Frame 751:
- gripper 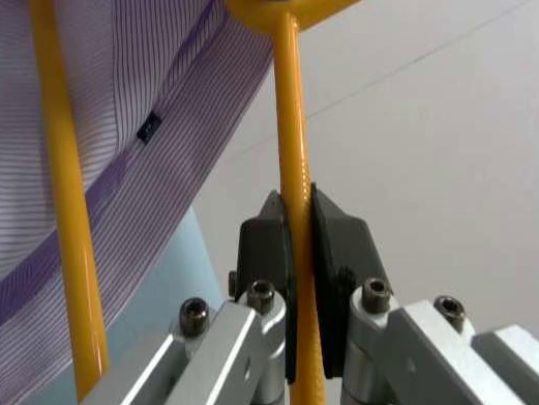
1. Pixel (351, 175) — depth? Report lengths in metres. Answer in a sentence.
Pixel (351, 175) appears at a camera distance of 0.626 m.
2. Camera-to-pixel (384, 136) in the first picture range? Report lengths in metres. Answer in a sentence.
The scene depth at pixel (384, 136) in the first picture is 0.657 m.
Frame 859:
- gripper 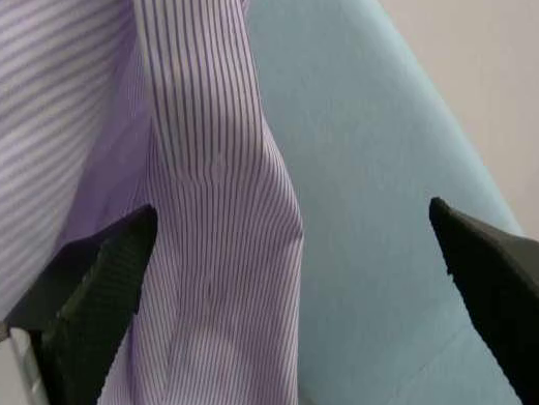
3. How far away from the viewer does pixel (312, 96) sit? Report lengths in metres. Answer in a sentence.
Pixel (312, 96) appears at a camera distance of 0.482 m.
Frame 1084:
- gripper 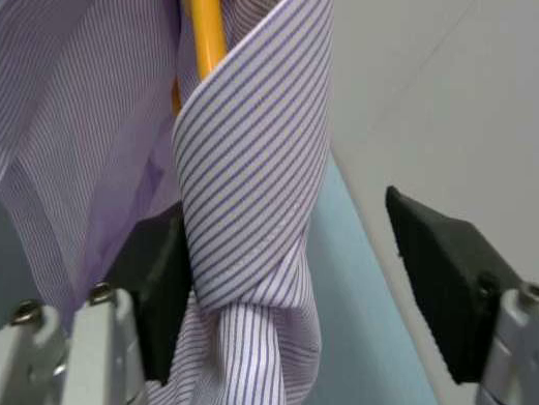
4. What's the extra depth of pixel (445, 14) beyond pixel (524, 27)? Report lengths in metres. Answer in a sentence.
The front-to-back separation from pixel (524, 27) back to pixel (445, 14) is 0.083 m.
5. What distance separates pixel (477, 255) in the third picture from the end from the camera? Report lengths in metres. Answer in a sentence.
The scene depth at pixel (477, 255) in the third picture from the end is 0.631 m.
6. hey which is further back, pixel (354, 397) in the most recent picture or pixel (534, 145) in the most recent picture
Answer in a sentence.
Checking pixel (354, 397) in the most recent picture against pixel (534, 145) in the most recent picture, the farther from the camera turns out to be pixel (354, 397) in the most recent picture.
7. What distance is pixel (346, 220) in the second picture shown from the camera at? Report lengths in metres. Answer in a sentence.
The camera is separated from pixel (346, 220) in the second picture shown by 0.497 m.
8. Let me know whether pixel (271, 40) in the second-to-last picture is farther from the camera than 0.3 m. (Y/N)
Y
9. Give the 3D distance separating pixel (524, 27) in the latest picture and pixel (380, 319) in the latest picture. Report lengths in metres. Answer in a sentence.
A string stretched from pixel (524, 27) in the latest picture to pixel (380, 319) in the latest picture would measure 0.440 m.
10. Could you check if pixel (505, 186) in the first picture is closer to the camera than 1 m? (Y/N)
Y
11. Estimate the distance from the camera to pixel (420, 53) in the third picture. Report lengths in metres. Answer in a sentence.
The distance between the camera and pixel (420, 53) in the third picture comes out to 0.634 m.
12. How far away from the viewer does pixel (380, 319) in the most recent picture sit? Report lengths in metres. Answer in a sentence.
Pixel (380, 319) in the most recent picture sits 0.674 m from the camera.
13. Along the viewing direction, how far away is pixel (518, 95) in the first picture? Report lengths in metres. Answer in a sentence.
The depth of pixel (518, 95) in the first picture is 0.674 m.
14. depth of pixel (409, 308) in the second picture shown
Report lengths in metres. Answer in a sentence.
Relative to the camera, pixel (409, 308) in the second picture shown sits at a depth of 0.497 m.
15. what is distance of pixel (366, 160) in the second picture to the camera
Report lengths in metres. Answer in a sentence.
The camera sees pixel (366, 160) in the second picture at a depth of 0.484 m.
